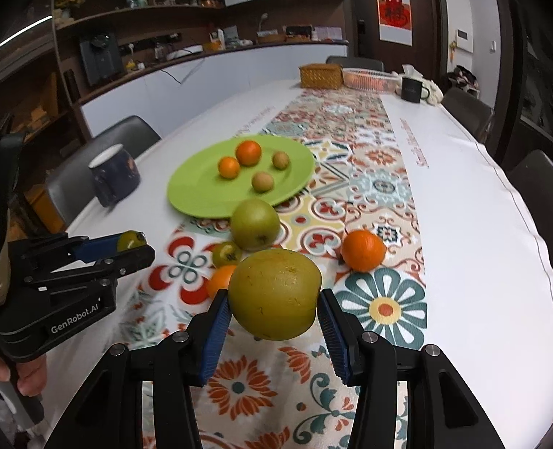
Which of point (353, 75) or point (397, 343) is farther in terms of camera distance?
point (353, 75)

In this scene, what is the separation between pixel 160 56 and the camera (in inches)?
43.38

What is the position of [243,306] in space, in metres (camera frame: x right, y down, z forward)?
(-0.015, 0.038, 0.098)

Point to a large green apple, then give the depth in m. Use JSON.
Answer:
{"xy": [276, 292], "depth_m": 0.096}

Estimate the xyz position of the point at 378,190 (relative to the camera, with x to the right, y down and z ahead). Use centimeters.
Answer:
(13.7, -4.7, 27.6)

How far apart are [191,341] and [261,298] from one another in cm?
3.7

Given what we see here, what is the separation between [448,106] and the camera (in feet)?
2.002

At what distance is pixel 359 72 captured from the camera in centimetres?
81.5

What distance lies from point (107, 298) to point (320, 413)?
15.5cm

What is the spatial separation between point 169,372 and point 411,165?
1.313ft

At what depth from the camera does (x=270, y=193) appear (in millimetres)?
271

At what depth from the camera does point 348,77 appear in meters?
0.756

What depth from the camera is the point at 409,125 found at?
0.456 m

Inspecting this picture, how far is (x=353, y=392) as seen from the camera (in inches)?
4.77

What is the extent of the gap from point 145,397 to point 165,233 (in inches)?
7.66

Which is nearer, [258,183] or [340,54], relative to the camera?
[258,183]

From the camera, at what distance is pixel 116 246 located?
153 millimetres
